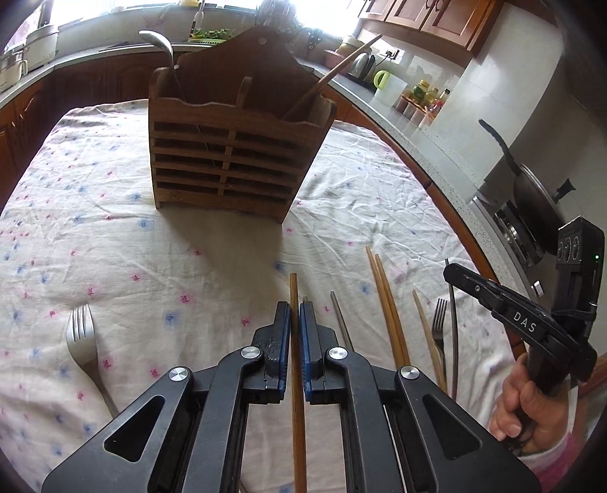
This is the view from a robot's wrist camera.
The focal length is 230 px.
Q: i need the depth for the spot at pixel [192, 347]
A: 14.9 centimeters.
Q: What depth would a depth sensor at the camera report for the spot at pixel [397, 366]?
A: 19.3 centimeters.
Q: Please determine how far apart the spot at pixel [356, 377] and the spot at pixel [192, 347] are.
A: 13.1 centimeters.
Q: Camera distance of the spot at pixel [291, 48]?
A: 108.9 centimeters.
